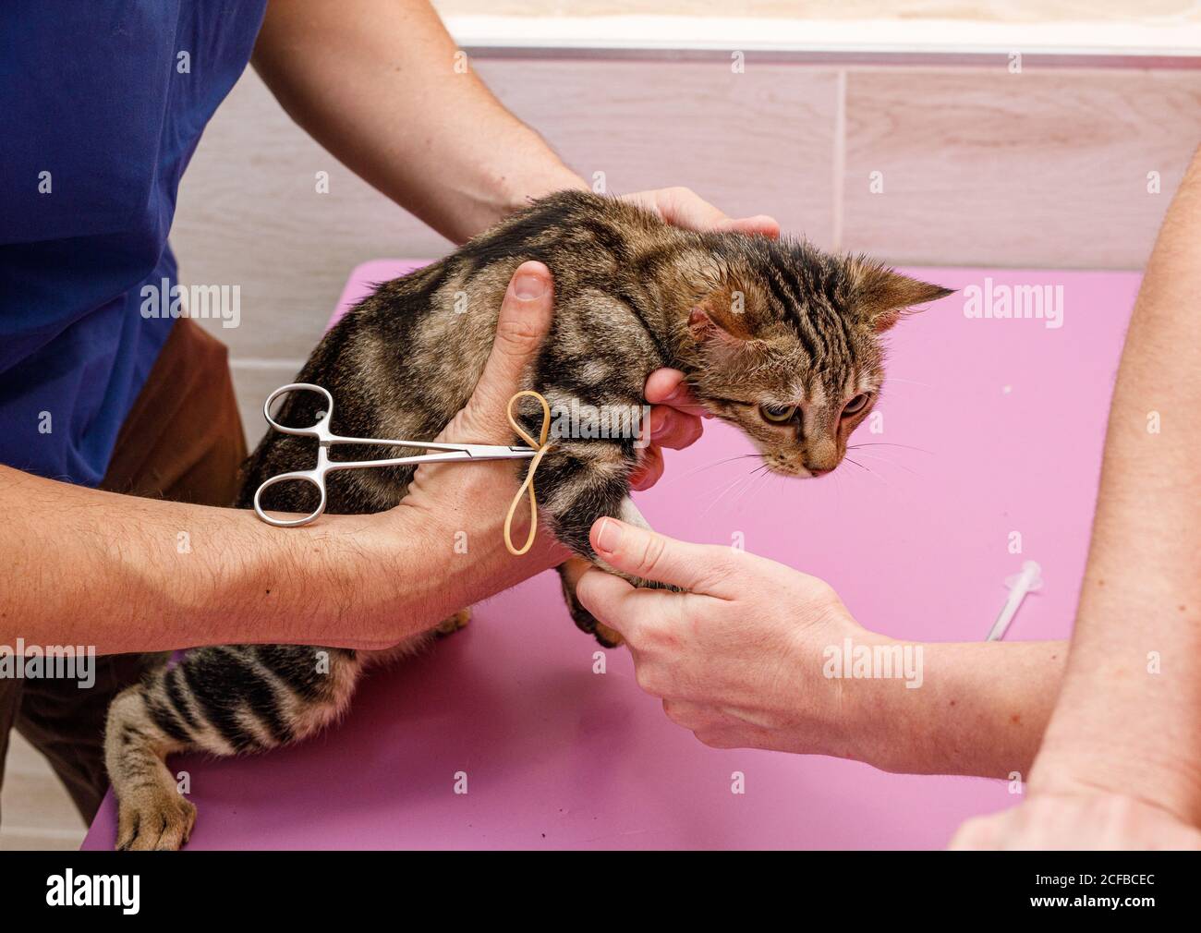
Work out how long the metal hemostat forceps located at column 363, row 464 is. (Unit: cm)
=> Approximately 13.3 cm.
